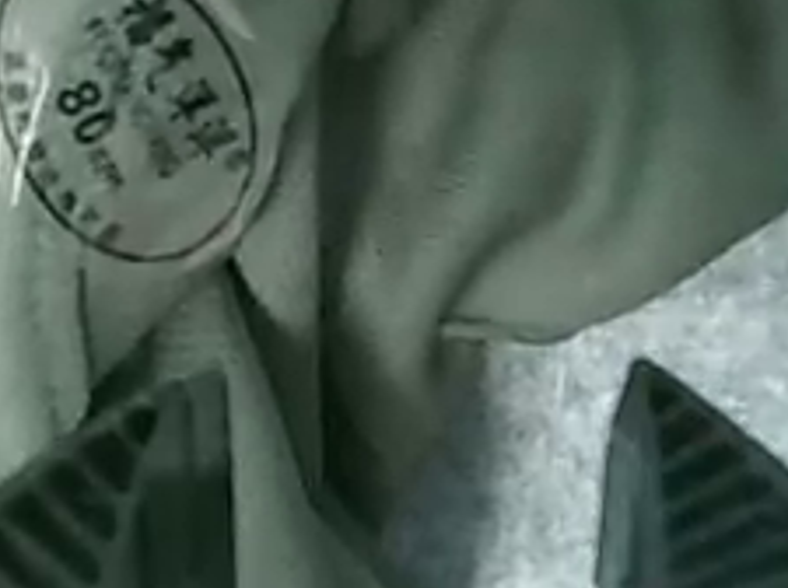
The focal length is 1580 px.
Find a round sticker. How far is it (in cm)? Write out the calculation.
Location: (120, 89)
Edges: (6, 133), (244, 73)
Size in pixels = sqrt((244 - 6)**2 + (133 - 73)**2) = 245 px
Real size ~ 2.2 cm
Depth = focal length * real size / size in pixels = 1580 * 2.2 / 245 = 14.2 cm
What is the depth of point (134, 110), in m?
0.141
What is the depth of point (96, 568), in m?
0.104
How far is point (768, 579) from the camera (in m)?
0.096
